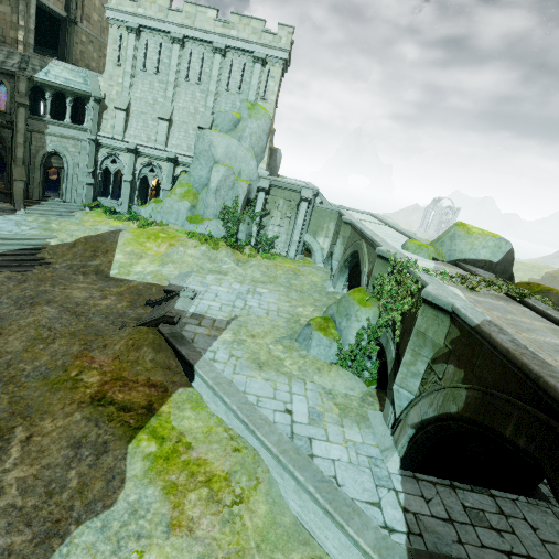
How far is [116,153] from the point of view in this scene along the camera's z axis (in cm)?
2744

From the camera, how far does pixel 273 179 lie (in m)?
27.4

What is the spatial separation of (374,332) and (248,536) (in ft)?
25.5

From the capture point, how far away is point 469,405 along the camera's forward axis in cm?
799

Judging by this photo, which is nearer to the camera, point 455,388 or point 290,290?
point 455,388

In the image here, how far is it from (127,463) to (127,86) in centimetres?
2672

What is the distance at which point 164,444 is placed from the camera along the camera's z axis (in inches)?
414

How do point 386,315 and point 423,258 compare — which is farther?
point 423,258

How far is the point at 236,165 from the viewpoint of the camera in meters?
26.1

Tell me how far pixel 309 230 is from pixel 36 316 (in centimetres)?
2004

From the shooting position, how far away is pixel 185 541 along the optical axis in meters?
8.44

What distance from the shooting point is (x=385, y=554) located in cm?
813

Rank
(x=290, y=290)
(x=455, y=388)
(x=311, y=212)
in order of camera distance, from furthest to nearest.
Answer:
(x=311, y=212)
(x=290, y=290)
(x=455, y=388)

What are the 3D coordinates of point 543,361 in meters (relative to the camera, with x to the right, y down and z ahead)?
(4.92, 1.49, 6.90)

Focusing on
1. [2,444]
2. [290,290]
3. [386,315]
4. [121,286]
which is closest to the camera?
[2,444]

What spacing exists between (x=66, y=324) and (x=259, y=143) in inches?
733

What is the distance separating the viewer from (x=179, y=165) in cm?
2765

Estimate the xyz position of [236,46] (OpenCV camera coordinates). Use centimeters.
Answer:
(-323, -1742, 2495)

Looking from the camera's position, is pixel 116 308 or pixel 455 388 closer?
pixel 455 388

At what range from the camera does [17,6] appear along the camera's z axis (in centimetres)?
2215

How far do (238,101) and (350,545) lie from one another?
1067 inches

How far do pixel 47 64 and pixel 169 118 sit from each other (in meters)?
9.03

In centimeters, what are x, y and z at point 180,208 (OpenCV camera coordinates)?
(-769, -552, 2663)
